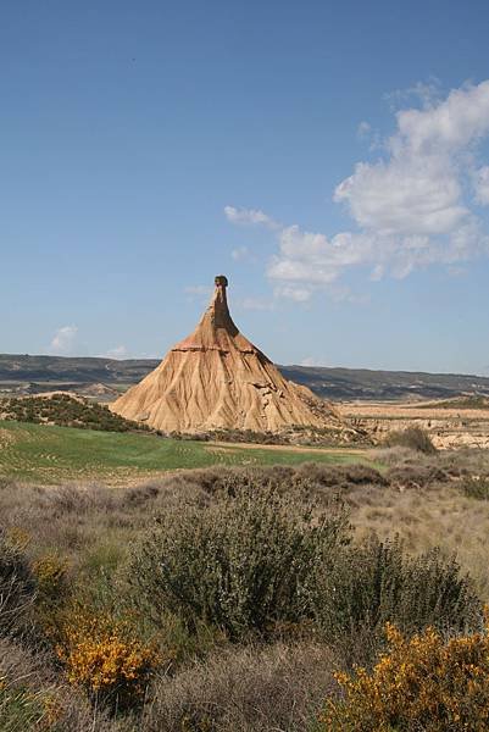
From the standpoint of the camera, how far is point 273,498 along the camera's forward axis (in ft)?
30.9

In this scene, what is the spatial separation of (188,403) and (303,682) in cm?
6507

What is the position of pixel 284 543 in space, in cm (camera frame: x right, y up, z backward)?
(45, -197, -729)

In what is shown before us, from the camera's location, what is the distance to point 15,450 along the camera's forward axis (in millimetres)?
34469

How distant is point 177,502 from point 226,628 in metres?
5.85

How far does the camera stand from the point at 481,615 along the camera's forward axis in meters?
5.81

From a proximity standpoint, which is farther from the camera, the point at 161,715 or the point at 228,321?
the point at 228,321

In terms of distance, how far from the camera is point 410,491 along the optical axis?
25.5 meters

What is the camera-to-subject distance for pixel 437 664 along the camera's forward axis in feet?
12.4

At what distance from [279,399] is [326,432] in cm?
810

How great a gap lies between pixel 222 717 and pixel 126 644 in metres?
1.26

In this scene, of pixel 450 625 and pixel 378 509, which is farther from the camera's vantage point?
pixel 378 509

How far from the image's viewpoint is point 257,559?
680 centimetres

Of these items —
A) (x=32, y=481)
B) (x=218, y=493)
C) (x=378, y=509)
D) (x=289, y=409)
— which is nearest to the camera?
(x=218, y=493)

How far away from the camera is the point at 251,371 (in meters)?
73.1

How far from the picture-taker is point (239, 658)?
5.18 m

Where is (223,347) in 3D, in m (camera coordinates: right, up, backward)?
(-2.37, 2.16, -74.88)

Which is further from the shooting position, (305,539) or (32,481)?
(32,481)

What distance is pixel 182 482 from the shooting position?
21.8 meters

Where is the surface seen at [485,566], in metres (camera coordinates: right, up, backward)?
(3.74, -3.11, -10.14)

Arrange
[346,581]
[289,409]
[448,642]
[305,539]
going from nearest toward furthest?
1. [448,642]
2. [346,581]
3. [305,539]
4. [289,409]

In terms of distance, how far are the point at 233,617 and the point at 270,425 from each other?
59.0m

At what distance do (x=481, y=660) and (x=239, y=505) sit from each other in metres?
4.66
